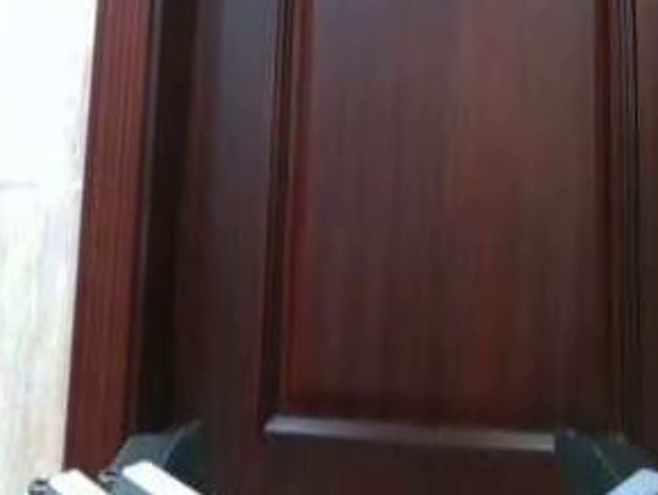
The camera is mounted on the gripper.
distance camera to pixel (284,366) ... 931 mm
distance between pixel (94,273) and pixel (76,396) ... 108 mm
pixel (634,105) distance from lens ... 889 mm
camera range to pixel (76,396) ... 865 mm
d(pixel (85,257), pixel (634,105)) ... 678 mm
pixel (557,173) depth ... 899 mm
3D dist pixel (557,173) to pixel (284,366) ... 381 mm
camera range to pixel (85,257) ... 886 mm
